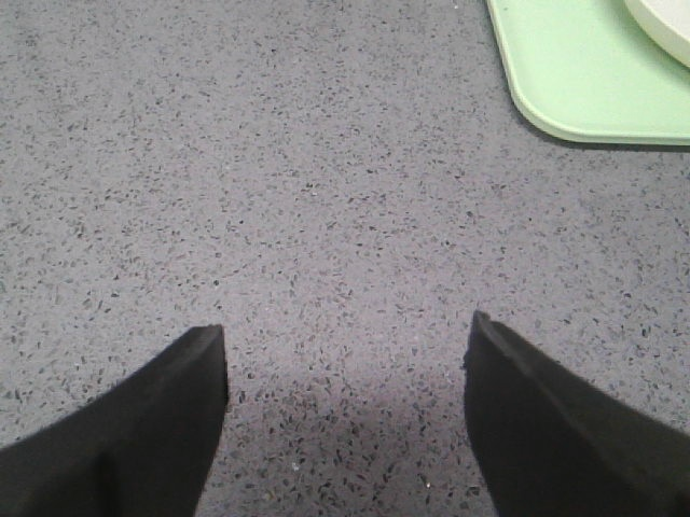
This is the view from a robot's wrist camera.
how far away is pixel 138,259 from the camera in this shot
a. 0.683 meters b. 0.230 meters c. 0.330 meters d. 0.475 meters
b
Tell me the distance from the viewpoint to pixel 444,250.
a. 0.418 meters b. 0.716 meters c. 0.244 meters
c
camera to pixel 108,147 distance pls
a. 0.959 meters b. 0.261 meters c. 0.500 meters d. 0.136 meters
b
